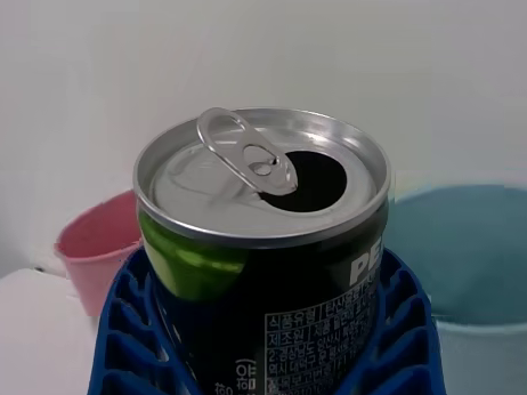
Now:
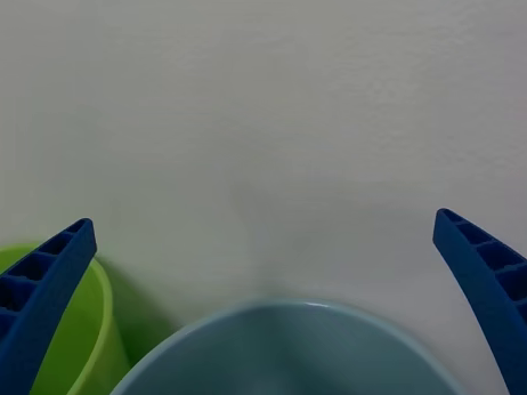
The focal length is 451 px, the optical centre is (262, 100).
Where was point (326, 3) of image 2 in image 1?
out of view
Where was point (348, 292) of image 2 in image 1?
[500, 178]
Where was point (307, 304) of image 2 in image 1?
[473, 184]
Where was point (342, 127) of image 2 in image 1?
[484, 65]
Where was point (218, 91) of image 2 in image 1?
[406, 56]
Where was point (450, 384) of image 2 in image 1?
out of view
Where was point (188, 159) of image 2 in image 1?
[388, 102]
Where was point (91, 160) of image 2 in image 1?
[324, 114]
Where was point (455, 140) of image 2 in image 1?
out of view
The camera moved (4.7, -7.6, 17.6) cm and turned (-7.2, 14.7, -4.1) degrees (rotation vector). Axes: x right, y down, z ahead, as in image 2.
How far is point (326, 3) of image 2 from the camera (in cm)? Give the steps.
Same point in image 1: out of view, so can't triangulate
Estimated depth ≈ 18.1 cm
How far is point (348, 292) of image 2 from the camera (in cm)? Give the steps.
Same point in image 1: (500, 178)
Lens distortion: small
Without the rotation = (500, 178) rotated by (7.2, -14.7, 4.1) degrees = (361, 127)
Parallax in y = 127 − 292 = -165 px
Pixels from centre = 127 − 100 = 27 px
Depth = (focal length × move down − pixels from centre × move ahead) / parallax = (451 × (-7.6) − 27 × 17.6) / (-165) = (-3427.6 − 475.2) / (-165) = -3902.8 / (-165) = 23.7 cm
